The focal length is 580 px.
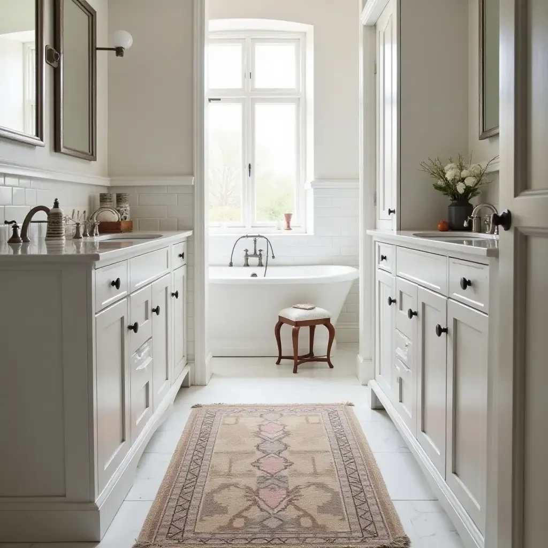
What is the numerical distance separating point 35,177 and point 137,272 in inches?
31.6

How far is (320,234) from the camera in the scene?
5.27 m

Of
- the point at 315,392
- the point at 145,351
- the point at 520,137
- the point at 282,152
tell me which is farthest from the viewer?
the point at 282,152

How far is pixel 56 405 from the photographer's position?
187 cm

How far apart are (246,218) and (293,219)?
45 centimetres

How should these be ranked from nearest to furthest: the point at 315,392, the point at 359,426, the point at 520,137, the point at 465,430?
1. the point at 520,137
2. the point at 465,430
3. the point at 359,426
4. the point at 315,392

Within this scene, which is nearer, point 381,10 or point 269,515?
point 269,515

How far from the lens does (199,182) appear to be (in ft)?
13.0

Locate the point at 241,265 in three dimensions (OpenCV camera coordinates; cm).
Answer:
(-30, -8, 530)

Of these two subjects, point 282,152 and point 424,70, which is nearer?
point 424,70

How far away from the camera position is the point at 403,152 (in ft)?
10.6

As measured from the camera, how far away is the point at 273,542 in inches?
76.4

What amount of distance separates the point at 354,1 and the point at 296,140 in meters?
1.30

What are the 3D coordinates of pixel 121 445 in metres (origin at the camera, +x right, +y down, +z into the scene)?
(-0.58, 0.65, 2.21)

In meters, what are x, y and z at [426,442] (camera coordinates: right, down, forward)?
(0.59, 0.65, 2.24)

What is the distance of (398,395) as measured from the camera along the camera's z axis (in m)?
2.73

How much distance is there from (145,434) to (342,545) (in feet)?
3.42

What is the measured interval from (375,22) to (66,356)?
2.96 metres

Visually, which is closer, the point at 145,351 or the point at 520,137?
the point at 520,137

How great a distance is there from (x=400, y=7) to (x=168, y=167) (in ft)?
5.85

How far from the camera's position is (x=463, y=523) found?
1822 mm

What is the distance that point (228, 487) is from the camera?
7.72 ft

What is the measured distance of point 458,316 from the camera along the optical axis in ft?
6.24
